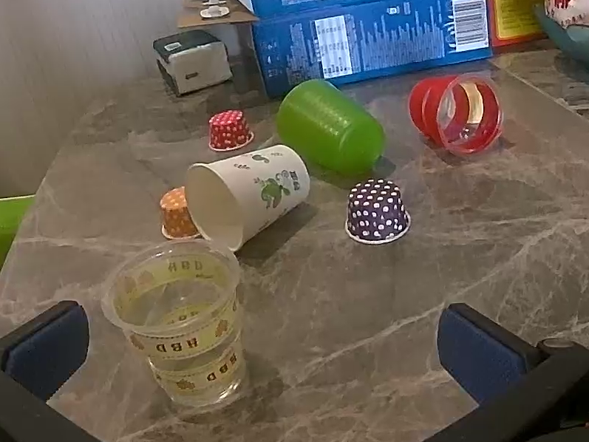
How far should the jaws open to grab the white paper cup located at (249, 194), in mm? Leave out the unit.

60

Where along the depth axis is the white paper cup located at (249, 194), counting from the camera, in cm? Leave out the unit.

40

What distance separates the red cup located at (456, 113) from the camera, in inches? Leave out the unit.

18

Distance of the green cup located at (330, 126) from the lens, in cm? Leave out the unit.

47

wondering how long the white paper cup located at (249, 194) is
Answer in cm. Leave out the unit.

10

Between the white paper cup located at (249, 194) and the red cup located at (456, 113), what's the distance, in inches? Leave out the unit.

8

